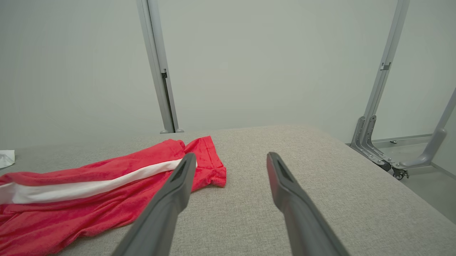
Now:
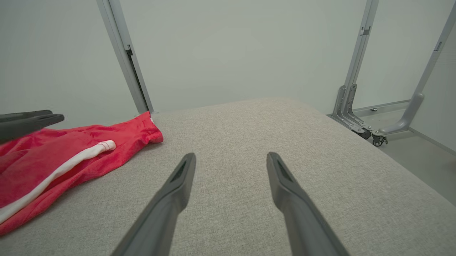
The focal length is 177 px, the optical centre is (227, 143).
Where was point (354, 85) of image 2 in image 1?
[373, 117]
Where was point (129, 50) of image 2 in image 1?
[164, 73]
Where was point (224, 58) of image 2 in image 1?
[248, 85]
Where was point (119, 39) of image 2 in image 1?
[156, 61]
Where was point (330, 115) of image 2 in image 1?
[348, 144]
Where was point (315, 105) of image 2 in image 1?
[333, 134]
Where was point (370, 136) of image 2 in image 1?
[390, 168]
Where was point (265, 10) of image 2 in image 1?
[290, 44]
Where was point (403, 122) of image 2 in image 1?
[425, 157]
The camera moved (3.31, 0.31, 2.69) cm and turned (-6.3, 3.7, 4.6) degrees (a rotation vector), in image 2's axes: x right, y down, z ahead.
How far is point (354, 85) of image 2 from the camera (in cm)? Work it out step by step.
Match in image 1: (373, 117)
Lens distortion: small
Corrected for the turn = (373, 117) rotated by (6.3, -3.7, -4.6) degrees = (355, 87)
Shift in y = 87 - 85 = 2 px, too small to triangulate
Estimated depth ≈ 93.1 cm
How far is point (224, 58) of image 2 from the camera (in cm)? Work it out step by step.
Match in image 1: (248, 85)
Lens distortion: small
Corrected for the turn = (248, 85) rotated by (6.3, -3.7, -4.6) degrees = (231, 62)
Shift in x = 231 - 224 = 7 px, too small to triangulate
Estimated depth ≈ 73.4 cm
